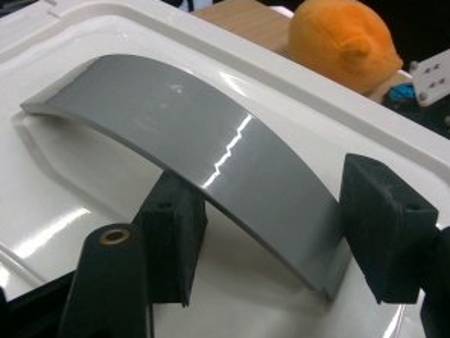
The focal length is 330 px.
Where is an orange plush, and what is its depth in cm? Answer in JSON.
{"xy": [341, 43], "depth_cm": 37.3}
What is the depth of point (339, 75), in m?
0.396
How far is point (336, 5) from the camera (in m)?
0.379
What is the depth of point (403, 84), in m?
0.442
